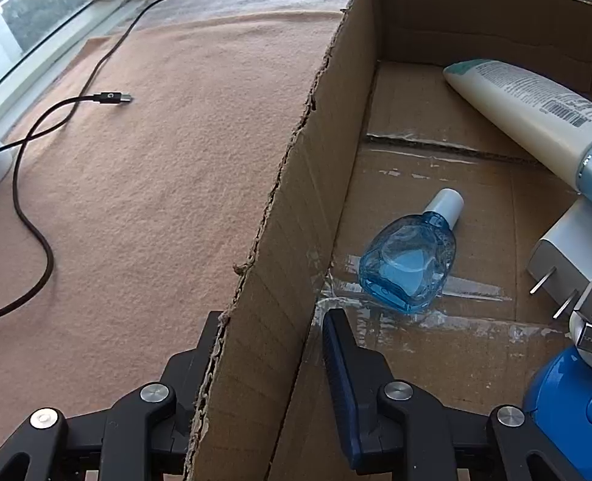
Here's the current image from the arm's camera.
Distance between pixel [539, 212] and pixel [357, 352] please
(in cm) Round it.
Around 11 centimeters.
depth check: pixel [468, 214] vs pixel [144, 111], which is farther
Pixel [144, 111].
What's the depth of pixel [561, 402] in this frame? (in cm) Round it.
Around 9 centimeters.
Please tell me the depth of pixel [539, 212] as seen from the camera. (in cm) Round it.
Around 14 centimeters.
Pixel [124, 178]: how much farther than pixel [357, 352]? (in cm) Round it.
Around 10 centimeters.
Looking at this photo, what's the depth of pixel [145, 50]? (in cm) Round it.
Around 30 centimeters.
